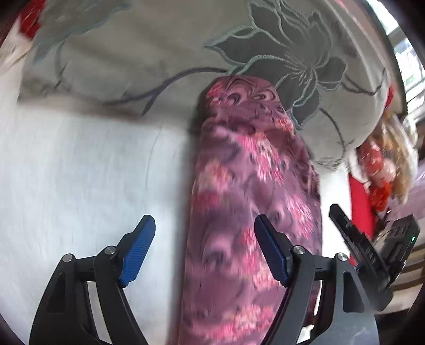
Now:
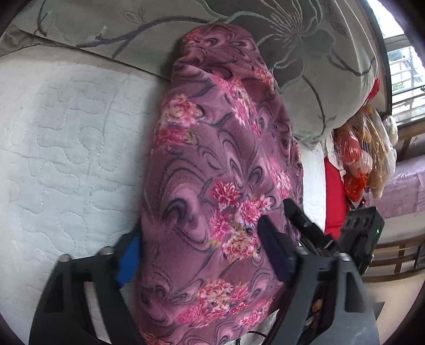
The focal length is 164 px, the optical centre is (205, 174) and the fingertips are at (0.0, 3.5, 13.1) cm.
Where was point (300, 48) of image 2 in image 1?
[315, 82]
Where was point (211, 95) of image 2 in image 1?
[238, 159]
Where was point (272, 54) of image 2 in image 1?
[290, 94]
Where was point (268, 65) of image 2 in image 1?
[287, 107]
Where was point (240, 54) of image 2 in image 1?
[261, 108]
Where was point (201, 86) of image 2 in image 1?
[230, 151]
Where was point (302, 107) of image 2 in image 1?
[321, 138]
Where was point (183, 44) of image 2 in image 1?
[208, 102]
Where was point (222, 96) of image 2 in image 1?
[247, 158]
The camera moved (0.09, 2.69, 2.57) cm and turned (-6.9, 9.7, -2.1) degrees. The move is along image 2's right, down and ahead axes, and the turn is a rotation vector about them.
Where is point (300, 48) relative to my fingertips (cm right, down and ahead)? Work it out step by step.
Same point in image 1: (315, 82)
Lens distortion: too large to triangulate
Depth by eye ≈ 14.4 cm
Right of the camera ≈ 12.7 cm
Down from the camera ≈ -16.9 cm
From the fingertips = (right, down, depth) - fingertips = (12.7, -16.9, 14.4) - (0.0, 3.5, 13.1) = (12.7, -20.4, 1.3) cm
Would closing now pinch that exact spot? no
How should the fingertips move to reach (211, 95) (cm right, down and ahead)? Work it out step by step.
Same point in image 1: (238, 159)
Lens distortion: too large to triangulate
Depth by eye ≈ 11.6 cm
Right of the camera ≈ 0.4 cm
Down from the camera ≈ -6.0 cm
From the fingertips = (right, down, depth) - fingertips = (0.4, -6.0, 11.6) - (0.0, 3.5, 13.1) = (0.4, -9.5, -1.5) cm
Would closing now pinch that exact spot? no
